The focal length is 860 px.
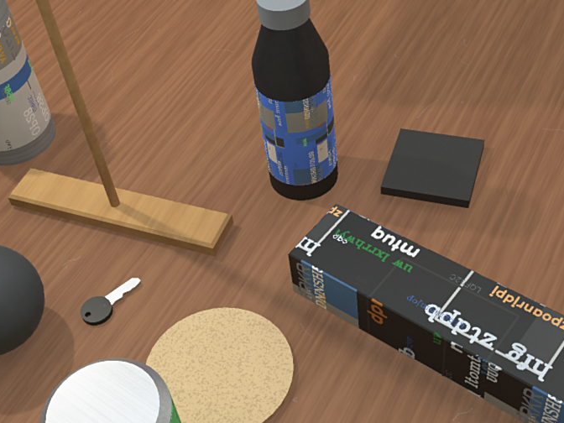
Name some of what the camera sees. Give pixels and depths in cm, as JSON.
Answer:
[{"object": "tile", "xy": [433, 168], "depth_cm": 57.8}, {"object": "bottle", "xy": [295, 101], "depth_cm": 51.6}]

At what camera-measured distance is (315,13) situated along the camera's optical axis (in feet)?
2.365

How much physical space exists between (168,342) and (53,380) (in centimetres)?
7.1

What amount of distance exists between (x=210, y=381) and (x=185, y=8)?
0.378 m

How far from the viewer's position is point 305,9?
0.486m

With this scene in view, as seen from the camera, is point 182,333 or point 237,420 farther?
point 182,333

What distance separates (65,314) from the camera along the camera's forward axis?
0.536 m

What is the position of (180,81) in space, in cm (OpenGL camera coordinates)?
(-8.0, 10.2, -67.9)

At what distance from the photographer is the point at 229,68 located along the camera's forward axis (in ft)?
2.245

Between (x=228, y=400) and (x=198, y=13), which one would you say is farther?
(x=198, y=13)

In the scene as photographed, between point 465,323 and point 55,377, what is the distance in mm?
237

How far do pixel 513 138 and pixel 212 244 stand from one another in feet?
0.722

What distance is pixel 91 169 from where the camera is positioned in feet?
2.042

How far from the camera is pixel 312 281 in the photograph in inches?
19.89

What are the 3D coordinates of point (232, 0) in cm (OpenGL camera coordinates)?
(-4.3, 18.3, -74.7)

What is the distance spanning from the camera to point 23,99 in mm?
605

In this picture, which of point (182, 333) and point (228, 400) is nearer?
point (228, 400)

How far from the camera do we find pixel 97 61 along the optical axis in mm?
709
